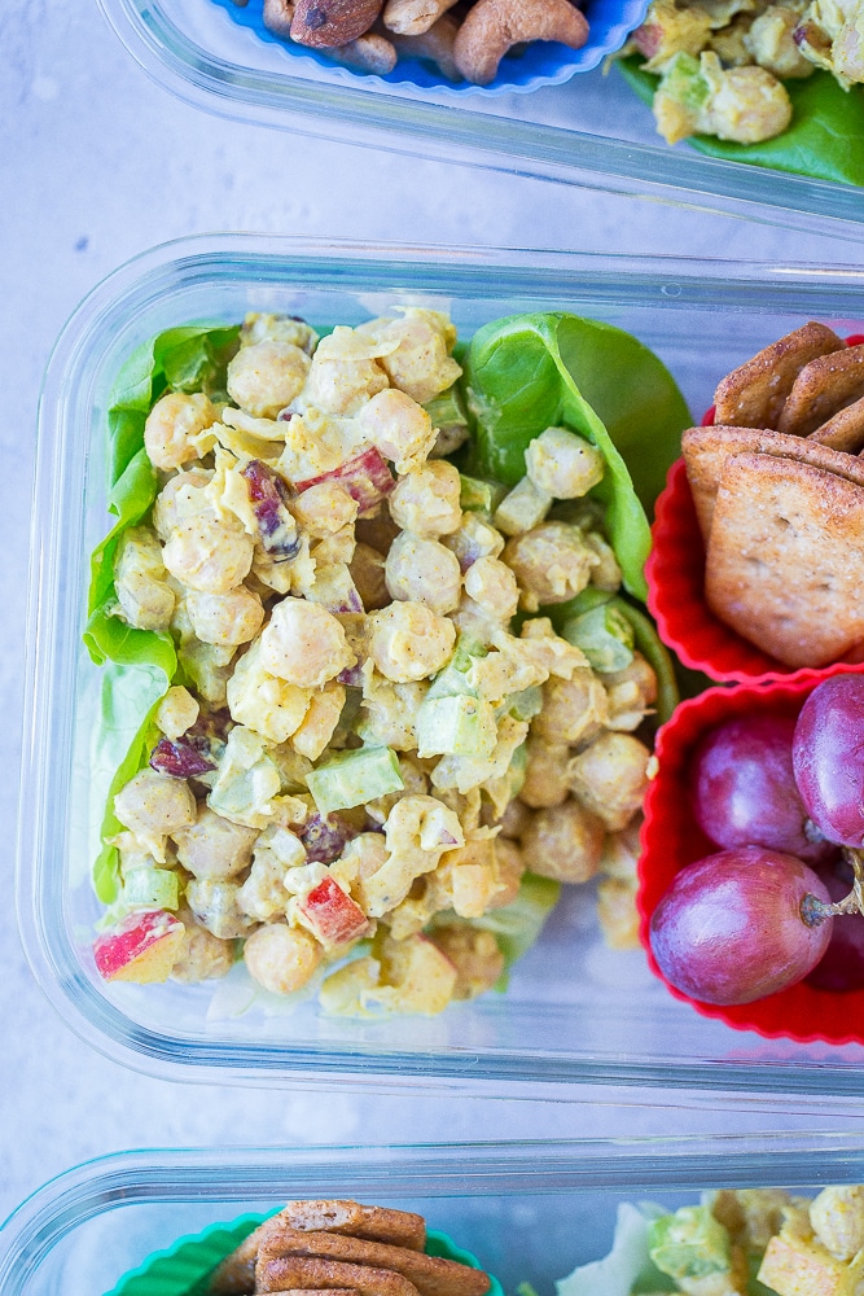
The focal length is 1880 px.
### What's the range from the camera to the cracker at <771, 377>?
Its depth is about 27.8 centimeters.

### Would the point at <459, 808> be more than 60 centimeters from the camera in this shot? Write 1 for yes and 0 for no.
0

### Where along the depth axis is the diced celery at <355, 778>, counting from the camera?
It's 27.7 centimeters away.

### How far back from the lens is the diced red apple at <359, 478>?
That's 27.9 centimeters.

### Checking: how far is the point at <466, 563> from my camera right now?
Its depth is about 28.5 centimeters.

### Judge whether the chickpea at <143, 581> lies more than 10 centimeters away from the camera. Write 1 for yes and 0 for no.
1

